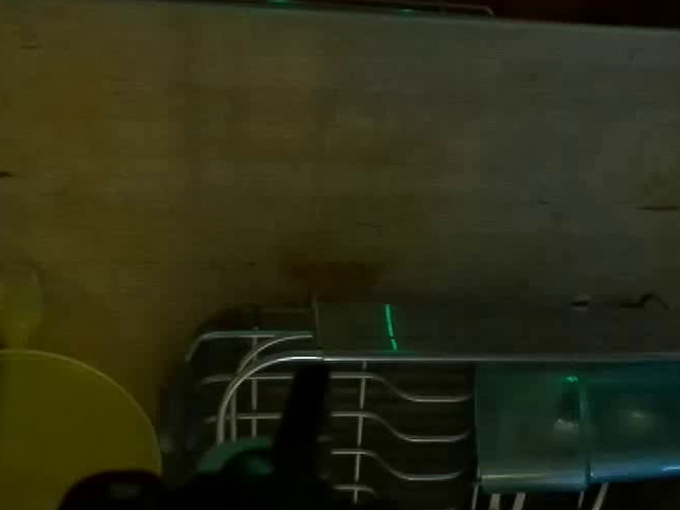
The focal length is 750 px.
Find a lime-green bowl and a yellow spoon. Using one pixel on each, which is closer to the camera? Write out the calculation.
Lime-green bowl: at (8, 459), depth ≈ 54.0 cm
Yellow spoon: at (16, 301), depth ≈ 49.0 cm
Depths: 49.0 < 54.0
Answer: yellow spoon
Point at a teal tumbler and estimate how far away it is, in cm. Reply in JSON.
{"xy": [643, 418], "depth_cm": 47.0}
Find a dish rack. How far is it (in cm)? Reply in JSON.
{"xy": [526, 334], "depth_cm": 48.1}
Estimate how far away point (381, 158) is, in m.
0.488
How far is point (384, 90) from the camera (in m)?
0.471
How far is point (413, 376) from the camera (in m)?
0.499
